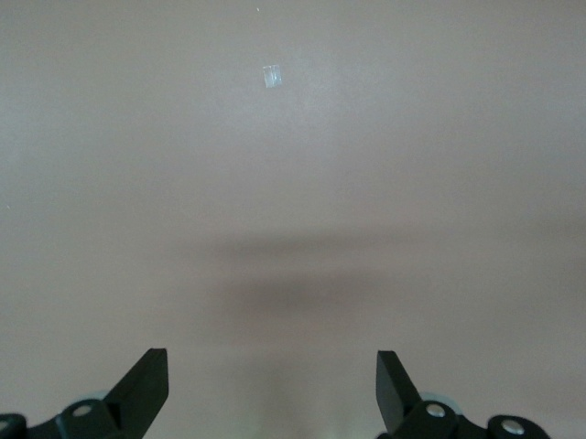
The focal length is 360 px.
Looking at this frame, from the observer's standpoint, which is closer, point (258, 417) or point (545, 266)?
point (545, 266)

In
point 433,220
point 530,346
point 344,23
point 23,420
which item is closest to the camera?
point 23,420

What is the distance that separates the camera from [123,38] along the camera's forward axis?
20.37 inches

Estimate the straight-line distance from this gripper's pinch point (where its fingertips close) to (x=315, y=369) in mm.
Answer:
500

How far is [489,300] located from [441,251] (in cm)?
12.0

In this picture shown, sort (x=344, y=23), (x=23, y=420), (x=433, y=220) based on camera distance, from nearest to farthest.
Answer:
(x=23, y=420) < (x=344, y=23) < (x=433, y=220)

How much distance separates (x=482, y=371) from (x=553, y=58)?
0.509m

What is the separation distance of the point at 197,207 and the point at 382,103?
1.071ft

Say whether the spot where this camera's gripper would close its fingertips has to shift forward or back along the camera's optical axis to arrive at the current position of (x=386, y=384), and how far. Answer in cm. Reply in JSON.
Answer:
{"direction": "back", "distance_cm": 2.9}

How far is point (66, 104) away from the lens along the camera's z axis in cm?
53.9

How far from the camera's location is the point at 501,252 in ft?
1.864

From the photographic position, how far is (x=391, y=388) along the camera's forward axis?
12.5 centimetres

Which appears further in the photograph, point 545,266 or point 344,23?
point 545,266

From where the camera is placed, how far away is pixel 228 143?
1.788 feet

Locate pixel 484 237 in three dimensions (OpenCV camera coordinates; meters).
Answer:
(0.302, 0.022, 0.564)

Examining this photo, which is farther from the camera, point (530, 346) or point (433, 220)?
point (530, 346)

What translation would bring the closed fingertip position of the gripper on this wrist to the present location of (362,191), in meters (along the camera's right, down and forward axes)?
(0.114, -0.112, 0.390)

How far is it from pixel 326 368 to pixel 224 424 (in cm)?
22.2

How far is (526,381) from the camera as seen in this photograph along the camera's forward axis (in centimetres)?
61.5

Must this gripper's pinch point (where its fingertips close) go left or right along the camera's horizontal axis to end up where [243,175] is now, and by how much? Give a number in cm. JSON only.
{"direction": "left", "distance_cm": 7.2}

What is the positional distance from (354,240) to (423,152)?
171 millimetres

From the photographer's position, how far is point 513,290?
581 mm

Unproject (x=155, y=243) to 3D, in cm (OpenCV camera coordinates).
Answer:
(-23.1, 3.3, 58.2)

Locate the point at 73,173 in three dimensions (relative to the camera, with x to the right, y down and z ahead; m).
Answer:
(-0.354, -0.080, 0.561)

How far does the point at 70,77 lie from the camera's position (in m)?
0.531

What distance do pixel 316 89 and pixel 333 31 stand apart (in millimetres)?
83

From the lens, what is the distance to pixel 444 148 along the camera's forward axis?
537mm
